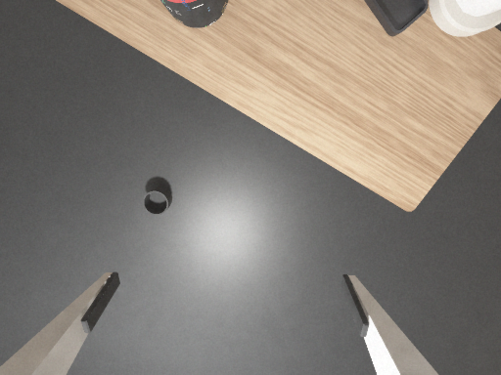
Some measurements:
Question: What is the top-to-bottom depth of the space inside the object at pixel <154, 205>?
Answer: 0.7 inches

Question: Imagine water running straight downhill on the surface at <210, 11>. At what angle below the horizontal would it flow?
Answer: 90°

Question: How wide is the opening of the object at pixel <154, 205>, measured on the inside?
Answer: 1.1 inches

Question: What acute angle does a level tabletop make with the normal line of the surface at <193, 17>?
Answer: 0°

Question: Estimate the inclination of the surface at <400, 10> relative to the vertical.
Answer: 90°

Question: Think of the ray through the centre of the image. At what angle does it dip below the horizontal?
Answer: 76°

